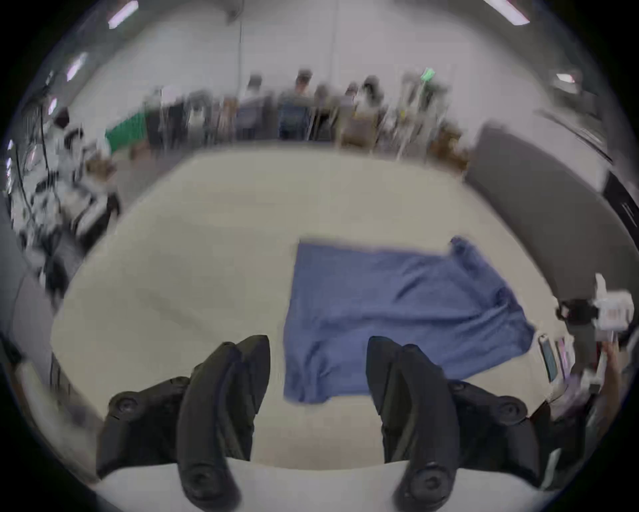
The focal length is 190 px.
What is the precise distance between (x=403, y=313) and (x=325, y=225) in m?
0.326

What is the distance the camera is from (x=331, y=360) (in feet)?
0.962

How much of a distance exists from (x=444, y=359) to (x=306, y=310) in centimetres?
29.7

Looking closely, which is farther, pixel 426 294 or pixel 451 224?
pixel 451 224

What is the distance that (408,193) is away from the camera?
0.818 m

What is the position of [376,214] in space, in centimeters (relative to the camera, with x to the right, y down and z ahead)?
(19.7, -14.7, 63.1)

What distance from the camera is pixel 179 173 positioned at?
0.832m

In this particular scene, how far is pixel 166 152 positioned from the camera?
336.4 cm

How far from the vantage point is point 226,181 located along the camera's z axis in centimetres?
73.4

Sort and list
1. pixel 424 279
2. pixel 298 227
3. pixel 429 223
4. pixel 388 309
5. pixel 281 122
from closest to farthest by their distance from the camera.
pixel 388 309 < pixel 424 279 < pixel 298 227 < pixel 429 223 < pixel 281 122

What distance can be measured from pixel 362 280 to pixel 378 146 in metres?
3.741

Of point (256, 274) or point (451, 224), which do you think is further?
point (451, 224)

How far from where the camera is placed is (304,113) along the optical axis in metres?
2.270

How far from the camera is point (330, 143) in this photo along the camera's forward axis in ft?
11.478

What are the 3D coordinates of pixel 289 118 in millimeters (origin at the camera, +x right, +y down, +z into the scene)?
(-458, -2055, 2306)

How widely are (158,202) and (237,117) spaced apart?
9.300 ft

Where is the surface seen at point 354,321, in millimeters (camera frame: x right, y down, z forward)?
(67, 125, 348)

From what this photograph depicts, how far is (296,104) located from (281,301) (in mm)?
2868

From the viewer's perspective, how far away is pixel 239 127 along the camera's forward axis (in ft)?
8.491

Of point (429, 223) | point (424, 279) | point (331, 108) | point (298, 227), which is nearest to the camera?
point (424, 279)

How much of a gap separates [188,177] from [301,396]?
3.485 ft

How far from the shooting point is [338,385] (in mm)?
263

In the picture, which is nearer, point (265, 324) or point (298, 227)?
point (265, 324)
